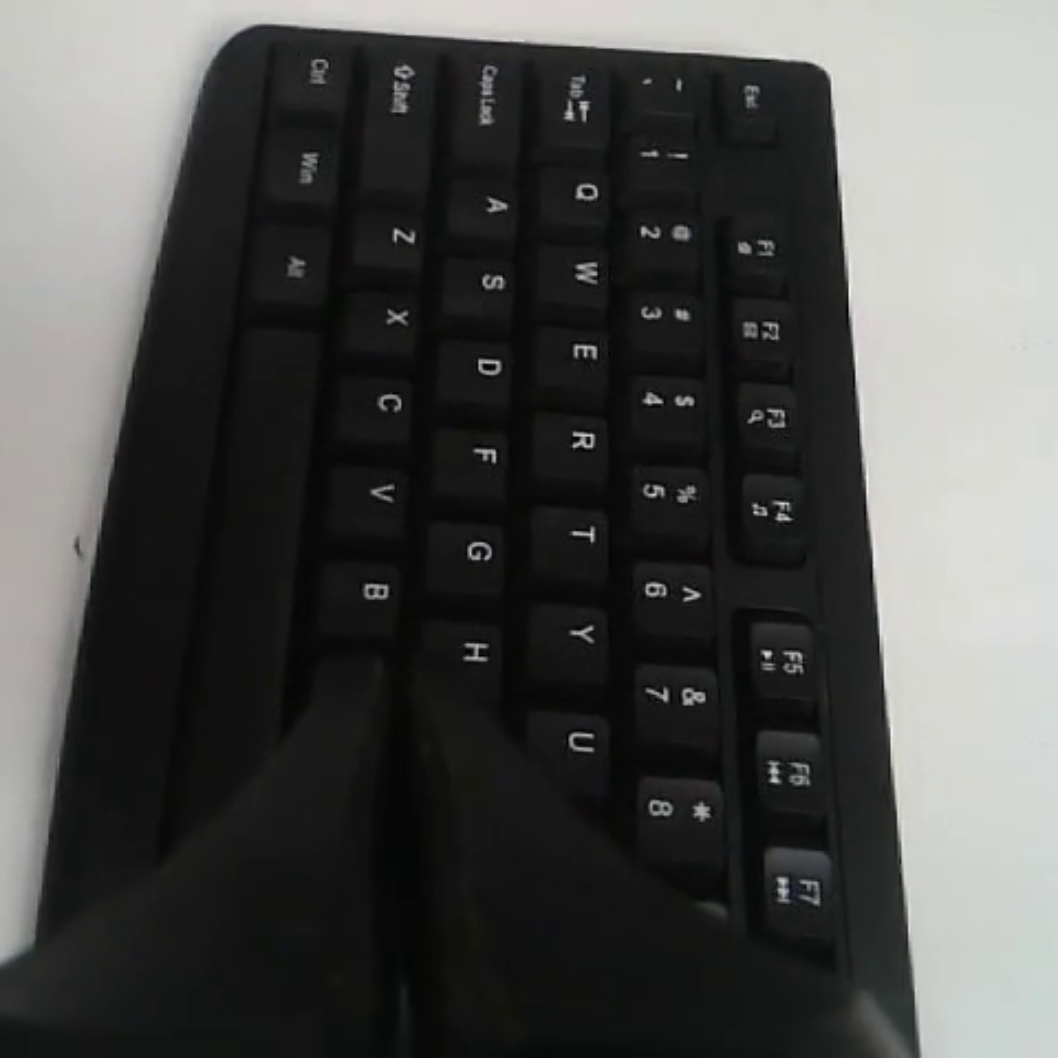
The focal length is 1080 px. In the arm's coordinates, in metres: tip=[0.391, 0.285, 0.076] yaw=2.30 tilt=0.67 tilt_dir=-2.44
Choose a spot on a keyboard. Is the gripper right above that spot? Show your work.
Keyboard: pixel (494, 406)
Spot straight below the gripper: (368, 809)
Gap right in the picture: about 0.023 m
Gap up in the picture: about 0.075 m
Picture right, in the arm's axes = (cos(yaw), sin(yaw)) = (cos(2.30), sin(2.30)) = (-0.666, 0.746)
Picture up, in the arm's axes = (-sin(yaw), cos(yaw)) = (-0.746, -0.666)
Move = gap right * picture right + gap up * picture up = 0.023 * (-0.666, 0.746) + 0.075 * (-0.746, -0.666) = (-0.071, -0.033) m
Target = tip + move = (0.391, 0.285) + (-0.071, -0.033) = (0.320, 0.252) m
Distance to move = sqrt((-0.071)^2 + (-0.033)^2) = 0.078 m
Lined up (within 0.02 m)? 0.078 >= 0.02, so no
